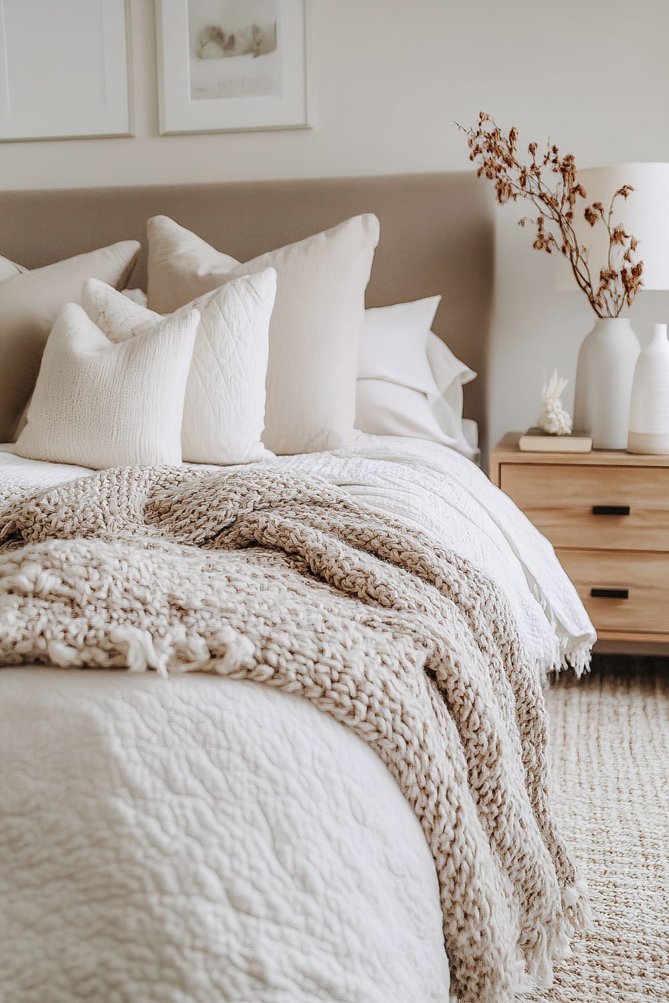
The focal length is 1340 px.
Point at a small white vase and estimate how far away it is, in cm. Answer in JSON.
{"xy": [606, 382], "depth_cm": 310.7}
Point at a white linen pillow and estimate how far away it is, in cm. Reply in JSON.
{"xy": [294, 320], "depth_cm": 290.1}
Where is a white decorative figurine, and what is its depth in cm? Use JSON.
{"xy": [554, 407], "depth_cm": 310.0}
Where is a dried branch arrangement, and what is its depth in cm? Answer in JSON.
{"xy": [558, 212], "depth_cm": 309.6}
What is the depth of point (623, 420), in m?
3.14
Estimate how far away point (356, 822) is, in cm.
164.2
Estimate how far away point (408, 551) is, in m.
1.99
